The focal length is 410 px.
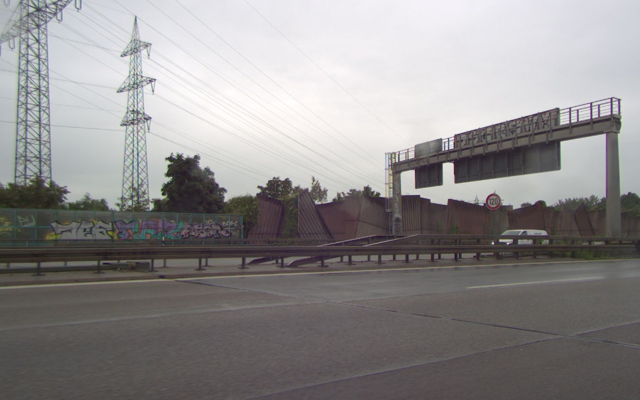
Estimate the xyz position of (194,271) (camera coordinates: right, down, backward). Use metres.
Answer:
(-3.40, 1.86, -11.04)

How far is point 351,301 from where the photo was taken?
770cm

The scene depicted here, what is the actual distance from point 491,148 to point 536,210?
27656 millimetres

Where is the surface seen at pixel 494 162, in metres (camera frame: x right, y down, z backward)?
(13.70, -2.79, -33.17)

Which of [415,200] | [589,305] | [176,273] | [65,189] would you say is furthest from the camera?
[415,200]

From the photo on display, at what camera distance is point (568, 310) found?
7269mm

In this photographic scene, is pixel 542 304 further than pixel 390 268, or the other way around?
pixel 390 268

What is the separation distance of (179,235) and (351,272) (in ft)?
69.2

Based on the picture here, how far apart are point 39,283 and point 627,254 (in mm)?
21139

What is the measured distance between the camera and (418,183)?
4006 centimetres

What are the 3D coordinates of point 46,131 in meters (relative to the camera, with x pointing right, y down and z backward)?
(-31.38, -7.56, -47.07)

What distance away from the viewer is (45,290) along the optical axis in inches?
316

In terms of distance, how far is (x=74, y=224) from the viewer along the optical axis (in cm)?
2747

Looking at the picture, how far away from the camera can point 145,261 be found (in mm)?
11134

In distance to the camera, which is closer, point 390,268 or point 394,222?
point 390,268

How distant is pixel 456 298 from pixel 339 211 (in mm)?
31972

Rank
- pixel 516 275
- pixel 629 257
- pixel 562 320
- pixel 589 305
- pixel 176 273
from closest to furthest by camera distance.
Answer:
pixel 562 320 → pixel 589 305 → pixel 176 273 → pixel 516 275 → pixel 629 257

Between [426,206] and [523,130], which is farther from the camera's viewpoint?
[426,206]

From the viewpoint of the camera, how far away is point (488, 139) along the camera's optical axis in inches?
1279

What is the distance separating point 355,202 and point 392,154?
232 inches

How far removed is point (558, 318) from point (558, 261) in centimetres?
1184

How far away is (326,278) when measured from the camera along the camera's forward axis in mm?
10344

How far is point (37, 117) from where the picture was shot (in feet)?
159
